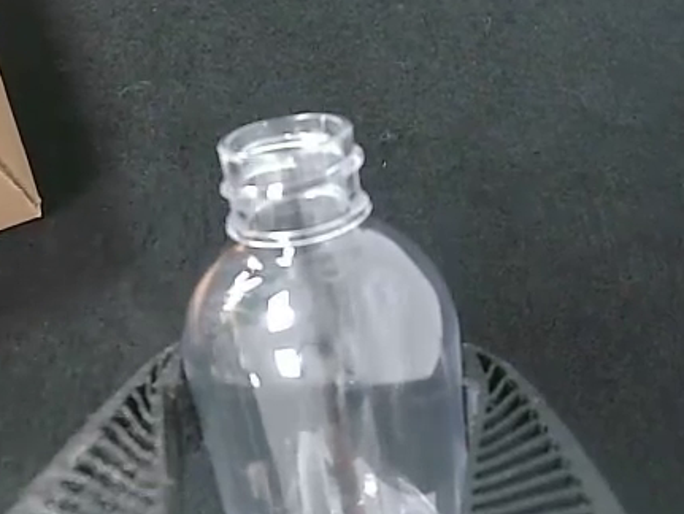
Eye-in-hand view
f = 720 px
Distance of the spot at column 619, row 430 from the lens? 23.0 cm
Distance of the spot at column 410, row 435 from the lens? 12.3 cm
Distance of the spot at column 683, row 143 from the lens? 26.2 cm
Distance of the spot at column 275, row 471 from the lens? 12.3 cm
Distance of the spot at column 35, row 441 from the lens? 22.8 cm
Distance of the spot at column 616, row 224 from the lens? 25.2 cm
